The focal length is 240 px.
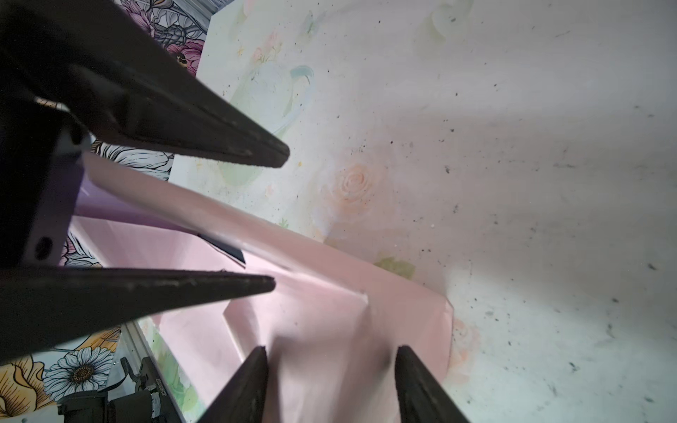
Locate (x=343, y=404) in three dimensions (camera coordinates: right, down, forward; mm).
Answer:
(4, 54, 76)

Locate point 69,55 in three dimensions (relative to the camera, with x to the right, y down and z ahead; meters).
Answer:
(-0.060, -0.037, 0.055)

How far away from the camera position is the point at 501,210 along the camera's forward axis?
16.4 cm

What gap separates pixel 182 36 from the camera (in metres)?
0.591

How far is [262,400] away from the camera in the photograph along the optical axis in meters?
0.084

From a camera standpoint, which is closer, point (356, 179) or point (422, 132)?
point (422, 132)

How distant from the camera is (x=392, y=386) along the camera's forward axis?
9.9 cm

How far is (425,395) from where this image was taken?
0.067 meters

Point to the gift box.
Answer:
(226, 250)

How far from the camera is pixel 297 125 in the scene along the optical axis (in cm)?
31.2

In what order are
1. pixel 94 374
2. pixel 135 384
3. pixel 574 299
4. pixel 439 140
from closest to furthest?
pixel 574 299 → pixel 439 140 → pixel 135 384 → pixel 94 374

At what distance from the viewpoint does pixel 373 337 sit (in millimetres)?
81

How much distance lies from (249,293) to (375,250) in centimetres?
15.5

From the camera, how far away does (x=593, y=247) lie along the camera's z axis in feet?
0.443

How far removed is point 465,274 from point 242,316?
151 mm

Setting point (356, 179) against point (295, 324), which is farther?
point (356, 179)

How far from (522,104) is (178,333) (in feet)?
0.858

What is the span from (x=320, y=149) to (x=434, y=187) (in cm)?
14.0
